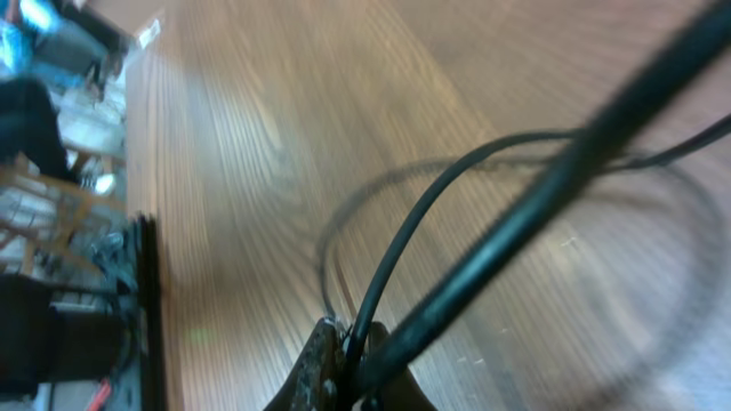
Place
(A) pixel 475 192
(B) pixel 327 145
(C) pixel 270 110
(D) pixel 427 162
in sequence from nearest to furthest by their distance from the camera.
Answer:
1. (A) pixel 475 192
2. (D) pixel 427 162
3. (B) pixel 327 145
4. (C) pixel 270 110

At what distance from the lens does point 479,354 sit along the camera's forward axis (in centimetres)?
22.1

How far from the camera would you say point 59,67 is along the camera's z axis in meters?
2.91

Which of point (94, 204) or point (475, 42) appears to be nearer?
point (475, 42)

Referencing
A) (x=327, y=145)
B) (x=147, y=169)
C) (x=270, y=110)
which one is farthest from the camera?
(x=147, y=169)

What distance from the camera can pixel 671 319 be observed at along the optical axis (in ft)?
0.60

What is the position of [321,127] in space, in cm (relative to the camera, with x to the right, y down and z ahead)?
(-3.9, -7.3, 35.7)

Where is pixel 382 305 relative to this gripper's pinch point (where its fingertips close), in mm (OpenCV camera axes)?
(14, 37, 168)

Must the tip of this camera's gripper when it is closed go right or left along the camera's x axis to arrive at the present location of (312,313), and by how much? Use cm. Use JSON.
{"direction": "left", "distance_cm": 3.9}

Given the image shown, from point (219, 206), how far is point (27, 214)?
6.934ft

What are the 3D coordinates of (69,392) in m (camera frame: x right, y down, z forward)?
(-0.259, 0.167, 0.325)

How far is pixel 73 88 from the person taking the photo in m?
2.95

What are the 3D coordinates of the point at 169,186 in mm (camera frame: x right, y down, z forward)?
(-242, -22, 464)

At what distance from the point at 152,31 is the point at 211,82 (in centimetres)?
28.8

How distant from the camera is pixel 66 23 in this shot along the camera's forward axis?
2.85 m

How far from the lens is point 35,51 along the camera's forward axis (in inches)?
109.60

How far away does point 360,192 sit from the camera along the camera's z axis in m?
0.31

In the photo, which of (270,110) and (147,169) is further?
(147,169)

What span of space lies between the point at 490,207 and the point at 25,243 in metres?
2.51

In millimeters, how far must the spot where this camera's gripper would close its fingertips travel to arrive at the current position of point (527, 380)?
156

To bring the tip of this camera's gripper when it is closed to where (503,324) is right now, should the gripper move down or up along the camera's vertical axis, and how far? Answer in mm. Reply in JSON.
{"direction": "down", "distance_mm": 37}

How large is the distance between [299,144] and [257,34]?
8.23 inches

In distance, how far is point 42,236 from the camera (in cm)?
191.5

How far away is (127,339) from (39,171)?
66.16 inches

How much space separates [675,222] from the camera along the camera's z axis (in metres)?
0.19

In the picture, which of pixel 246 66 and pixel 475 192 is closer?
pixel 475 192

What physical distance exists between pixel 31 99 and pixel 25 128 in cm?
15.1
